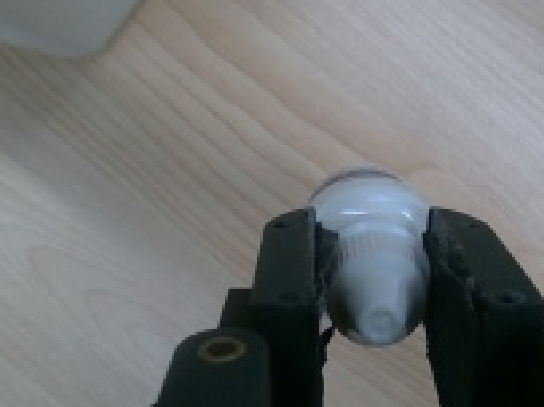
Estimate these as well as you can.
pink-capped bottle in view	no
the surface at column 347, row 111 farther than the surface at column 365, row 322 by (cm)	13.1
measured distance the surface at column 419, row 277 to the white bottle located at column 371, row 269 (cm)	0.9
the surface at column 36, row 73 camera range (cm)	24.1
